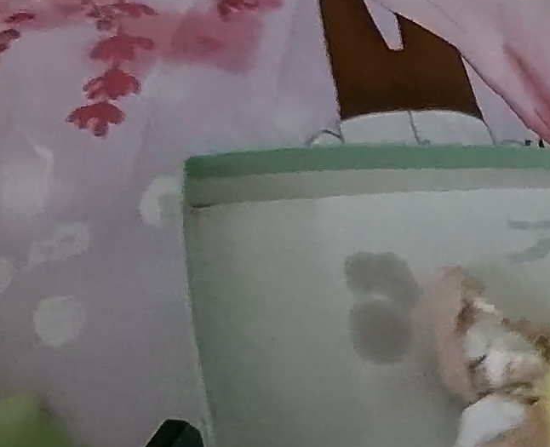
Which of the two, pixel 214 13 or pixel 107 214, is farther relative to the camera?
pixel 214 13

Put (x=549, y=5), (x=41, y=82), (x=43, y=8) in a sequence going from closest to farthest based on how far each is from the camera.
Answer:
(x=41, y=82), (x=43, y=8), (x=549, y=5)

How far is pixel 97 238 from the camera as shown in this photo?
0.19m

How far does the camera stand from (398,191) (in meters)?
0.21

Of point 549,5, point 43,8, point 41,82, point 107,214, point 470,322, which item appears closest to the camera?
point 470,322

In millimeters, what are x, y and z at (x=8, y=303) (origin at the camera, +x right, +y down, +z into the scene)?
(-97, 25, 169)

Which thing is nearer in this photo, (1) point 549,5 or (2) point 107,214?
(2) point 107,214

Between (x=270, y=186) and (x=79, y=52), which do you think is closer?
(x=270, y=186)

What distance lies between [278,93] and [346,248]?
3.32 inches

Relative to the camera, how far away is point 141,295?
0.18 m

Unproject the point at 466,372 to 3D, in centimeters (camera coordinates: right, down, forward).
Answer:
(6.2, 4.9, 15.8)

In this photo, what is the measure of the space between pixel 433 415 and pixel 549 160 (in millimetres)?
131

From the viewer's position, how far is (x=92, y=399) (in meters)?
0.16

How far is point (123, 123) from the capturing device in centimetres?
21.5

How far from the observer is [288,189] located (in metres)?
0.20

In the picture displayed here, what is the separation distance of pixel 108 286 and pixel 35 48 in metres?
0.13

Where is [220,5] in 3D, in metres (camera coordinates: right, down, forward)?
(-0.034, -0.116, 0.263)

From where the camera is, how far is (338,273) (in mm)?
193

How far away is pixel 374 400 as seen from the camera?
17.0 centimetres

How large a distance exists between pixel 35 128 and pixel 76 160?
0.03 metres

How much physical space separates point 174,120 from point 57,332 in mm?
100

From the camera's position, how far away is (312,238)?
199 mm

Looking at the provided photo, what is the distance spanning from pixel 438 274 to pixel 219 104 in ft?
0.39
